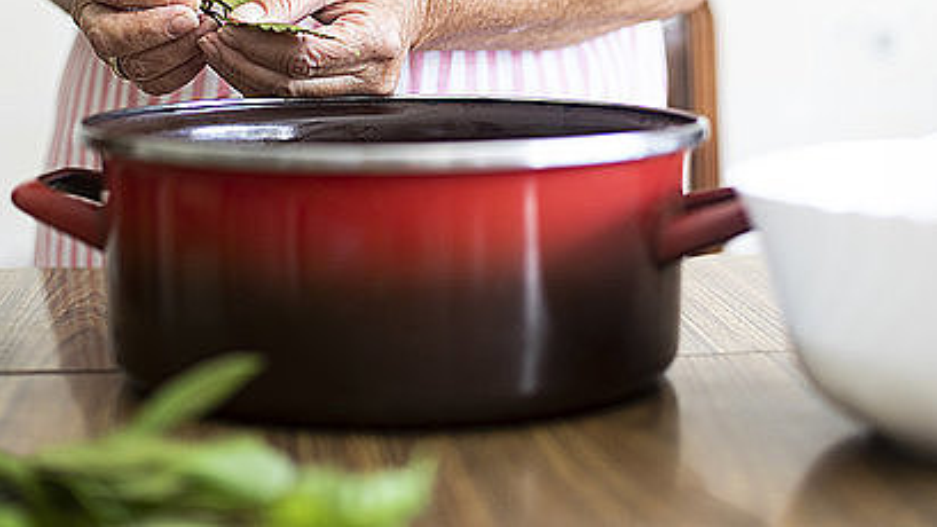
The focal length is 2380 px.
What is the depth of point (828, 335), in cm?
103.8
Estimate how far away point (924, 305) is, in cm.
99.2
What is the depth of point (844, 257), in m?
1.01
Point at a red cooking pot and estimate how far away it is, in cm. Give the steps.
Location: (392, 250)
Edges: (14, 195), (743, 230)
Size in the image = sqrt((743 - 14)^2 + (230 - 195)^2) = 730 px
Real size ≈ 32.9 cm
Depth = focal length * real size / size in the image = 2380 * 32.9 / 730 = 107.3 cm
